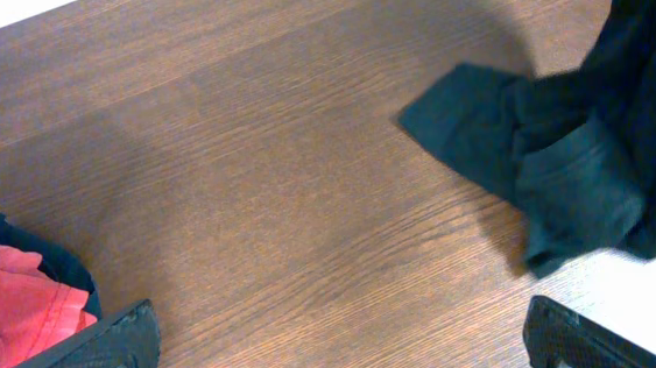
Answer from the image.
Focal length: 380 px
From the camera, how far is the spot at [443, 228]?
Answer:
348 millimeters.
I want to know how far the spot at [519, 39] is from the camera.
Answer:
About 398 millimeters.
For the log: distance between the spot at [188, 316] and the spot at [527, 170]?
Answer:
332 millimeters or so.
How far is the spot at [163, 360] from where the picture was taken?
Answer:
Estimated at 332 millimeters.
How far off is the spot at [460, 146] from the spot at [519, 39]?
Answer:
Around 145 millimeters.
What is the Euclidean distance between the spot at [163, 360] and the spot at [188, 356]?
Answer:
Roughly 21 millimeters.
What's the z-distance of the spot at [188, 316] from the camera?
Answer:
341 millimeters or so.
